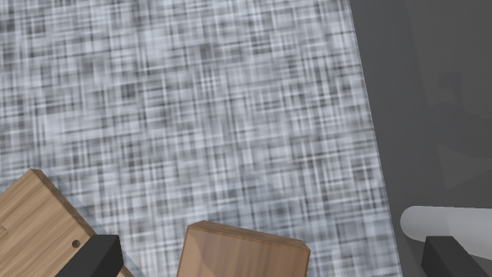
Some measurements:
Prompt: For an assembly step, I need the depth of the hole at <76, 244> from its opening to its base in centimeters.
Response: 0.5 cm.

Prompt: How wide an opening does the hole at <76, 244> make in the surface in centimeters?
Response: 0.4 cm.

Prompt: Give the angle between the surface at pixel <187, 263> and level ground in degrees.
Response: 0 degrees.

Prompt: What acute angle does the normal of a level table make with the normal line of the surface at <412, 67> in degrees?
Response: 0 degrees.

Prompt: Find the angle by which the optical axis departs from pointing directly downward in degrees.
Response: 10 degrees.

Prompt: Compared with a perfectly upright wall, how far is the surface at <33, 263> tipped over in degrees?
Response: 90 degrees.

